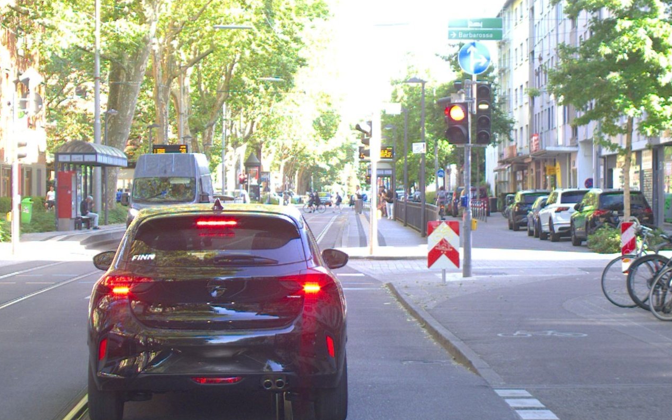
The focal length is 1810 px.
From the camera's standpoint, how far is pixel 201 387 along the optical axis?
36.1 feet

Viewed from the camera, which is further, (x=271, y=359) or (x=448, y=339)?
(x=448, y=339)

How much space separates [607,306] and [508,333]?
4.86 m

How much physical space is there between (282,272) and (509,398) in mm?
3055

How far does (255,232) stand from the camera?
37.9 feet

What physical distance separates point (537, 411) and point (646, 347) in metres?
4.59

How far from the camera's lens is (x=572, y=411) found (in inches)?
504

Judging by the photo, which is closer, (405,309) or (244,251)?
(244,251)

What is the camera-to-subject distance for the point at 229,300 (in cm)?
1112

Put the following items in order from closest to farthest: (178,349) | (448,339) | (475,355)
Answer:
(178,349) → (475,355) → (448,339)

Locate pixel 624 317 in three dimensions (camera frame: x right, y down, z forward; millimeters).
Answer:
(3352, 1246, 21102)

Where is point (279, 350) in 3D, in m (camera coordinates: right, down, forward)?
(-0.35, 0.85, 11.06)

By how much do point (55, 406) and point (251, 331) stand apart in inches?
94.5

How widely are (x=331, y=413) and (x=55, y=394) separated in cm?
280

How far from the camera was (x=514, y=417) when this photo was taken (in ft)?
40.9

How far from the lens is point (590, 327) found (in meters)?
19.3

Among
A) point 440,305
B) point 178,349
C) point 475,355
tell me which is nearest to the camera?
point 178,349

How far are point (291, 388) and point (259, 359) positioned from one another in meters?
0.41

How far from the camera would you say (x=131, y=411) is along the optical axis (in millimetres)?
11567

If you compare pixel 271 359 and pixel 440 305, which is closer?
pixel 271 359

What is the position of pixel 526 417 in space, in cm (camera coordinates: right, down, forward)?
(131, 142, 1247)

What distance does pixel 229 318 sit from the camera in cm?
1110

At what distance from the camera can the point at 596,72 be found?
155 feet
